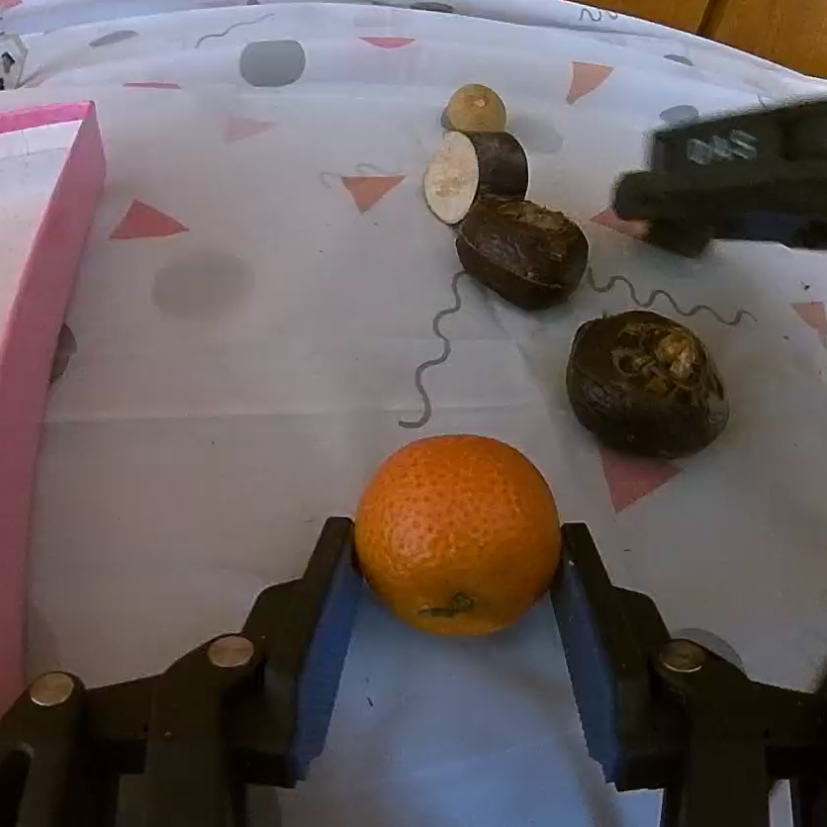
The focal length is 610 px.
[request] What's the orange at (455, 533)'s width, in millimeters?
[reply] 38
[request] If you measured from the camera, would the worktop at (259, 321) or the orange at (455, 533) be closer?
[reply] orange
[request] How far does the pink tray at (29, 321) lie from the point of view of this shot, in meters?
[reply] 0.111
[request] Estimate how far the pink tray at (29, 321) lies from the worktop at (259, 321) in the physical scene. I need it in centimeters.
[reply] 6.4
